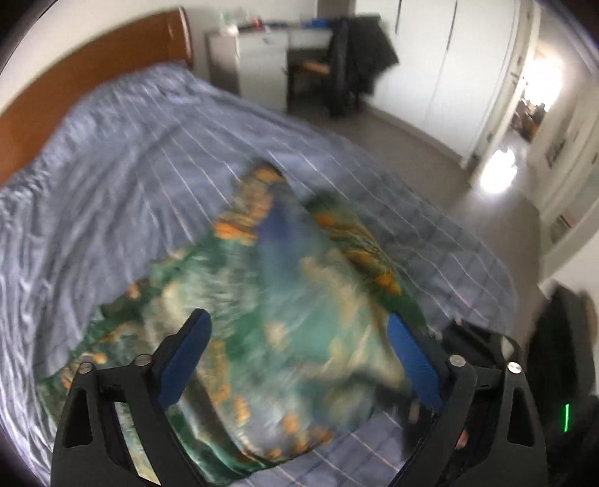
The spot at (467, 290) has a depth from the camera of 33.8 cm.
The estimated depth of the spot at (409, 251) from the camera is 38.8 cm.
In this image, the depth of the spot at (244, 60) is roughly 113.5 cm.
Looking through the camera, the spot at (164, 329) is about 24.2 cm away.
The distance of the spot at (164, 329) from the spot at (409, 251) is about 41.0 cm.
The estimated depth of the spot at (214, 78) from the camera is 141.0 cm.
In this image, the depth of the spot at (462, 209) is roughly 124.5 cm.
